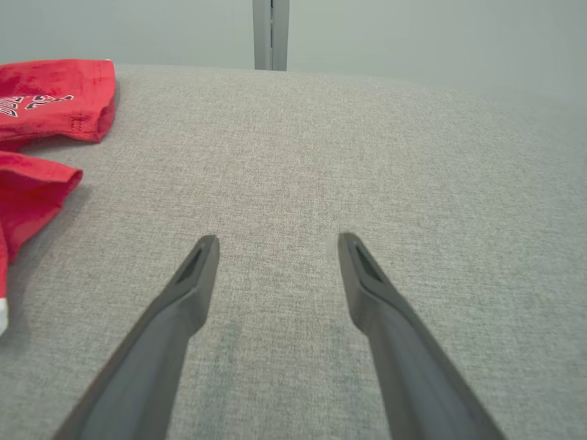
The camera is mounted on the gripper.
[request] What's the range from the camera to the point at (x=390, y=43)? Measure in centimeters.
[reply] 64.6
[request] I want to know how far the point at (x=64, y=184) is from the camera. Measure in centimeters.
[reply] 16.1
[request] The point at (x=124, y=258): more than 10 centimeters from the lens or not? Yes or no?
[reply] yes
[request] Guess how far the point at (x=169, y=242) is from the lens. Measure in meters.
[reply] 0.159
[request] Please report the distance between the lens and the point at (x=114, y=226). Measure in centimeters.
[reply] 16.3
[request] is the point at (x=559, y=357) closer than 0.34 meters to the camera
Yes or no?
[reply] yes
